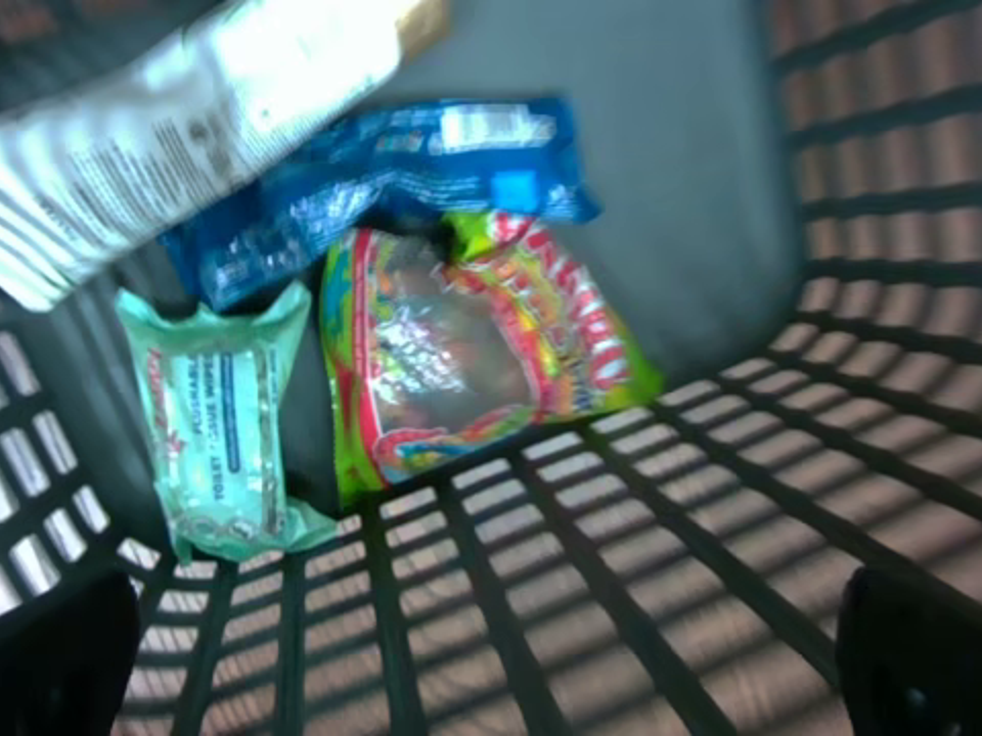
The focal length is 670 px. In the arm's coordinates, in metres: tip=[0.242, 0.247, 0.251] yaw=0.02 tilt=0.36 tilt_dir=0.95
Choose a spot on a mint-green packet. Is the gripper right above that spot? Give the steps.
Mint-green packet: at (213, 360)
Going straight down, the gripper lands at: (376, 382)
Offset right in the picture ≈ -0.063 m
Offset up in the picture ≈ 0.007 m
Picture right, in the arm's axes = (cos(yaw), sin(yaw)) = (cos(0.02), sin(0.02)) = (1.000, 0.020)
Picture up, in the arm's axes = (-sin(yaw), cos(yaw)) = (-0.020, 1.000)
Move = offset right · picture right + offset up · picture up = -0.063 · (1.000, 0.020) + 0.007 · (-0.020, 1.000) = (-0.063, 0.006) m
Goal = tip + move = (0.242, 0.247) + (-0.063, 0.006) = (0.179, 0.253) m
Length of the move = √((-0.063)² + 0.006²) = 0.063 m
Lined up (within 0.02 m)? 0.063 ≥ 0.02, so no
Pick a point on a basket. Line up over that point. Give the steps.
Basket: at (854, 252)
Going straight down, the gripper lands at: (376, 382)
Offset right in the picture ≈ 0.223 m
Offset up in the picture ≈ 0.055 m
Picture right, in the arm's axes = (cos(yaw), sin(yaw)) = (cos(0.02), sin(0.02)) = (1.000, 0.020)
Picture up, in the arm's axes = (-sin(yaw), cos(yaw)) = (-0.020, 1.000)
Move = offset right · picture right + offset up · picture up = 0.223 · (1.000, 0.020) + 0.055 · (-0.020, 1.000) = (0.222, 0.059) m
Goal = tip + move = (0.242, 0.247) + (0.222, 0.059) = (0.464, 0.306) m
Length of the move = √(0.222² + 0.059²) = 0.230 m
Lined up before the move (within 0.02 m)? 0.230 ≥ 0.02, so no
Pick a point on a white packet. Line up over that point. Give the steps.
White packet: at (50, 185)
Going straight down, the gripper lands at: (376, 382)
Offset right in the picture ≈ -0.117 m
Offset up in the picture ≈ 0.074 m
Picture right, in the arm's axes = (cos(yaw), sin(yaw)) = (cos(0.02), sin(0.02)) = (1.000, 0.020)
Picture up, in the arm's axes = (-sin(yaw), cos(yaw)) = (-0.020, 1.000)
Move = offset right · picture right + offset up · picture up = -0.117 · (1.000, 0.020) + 0.074 · (-0.020, 1.000) = (-0.118, 0.072) m
Goal = tip + move = (0.242, 0.247) + (-0.118, 0.072) = (0.124, 0.319) m
Length of the move = √((-0.118)² + 0.072²) = 0.138 m
Lined up before the move (within 0.02 m)? 0.138 ≥ 0.02, so no
